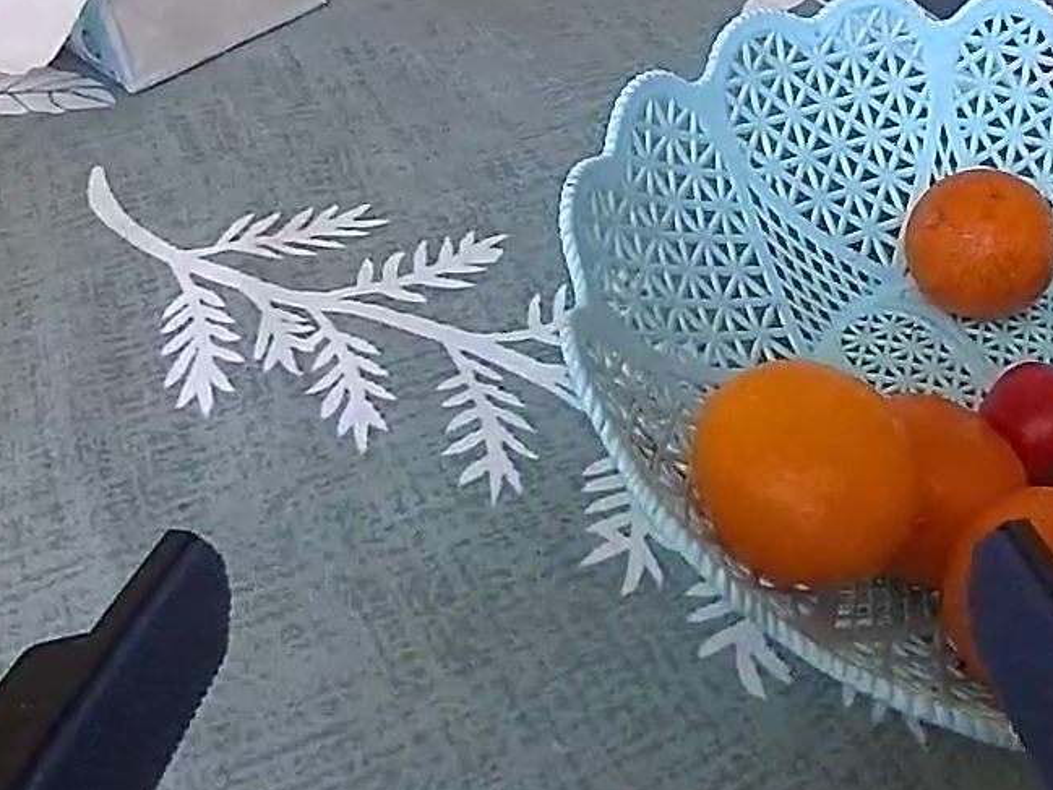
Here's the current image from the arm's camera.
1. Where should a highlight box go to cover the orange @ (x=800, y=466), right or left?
right
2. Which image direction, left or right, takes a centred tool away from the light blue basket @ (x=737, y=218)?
left
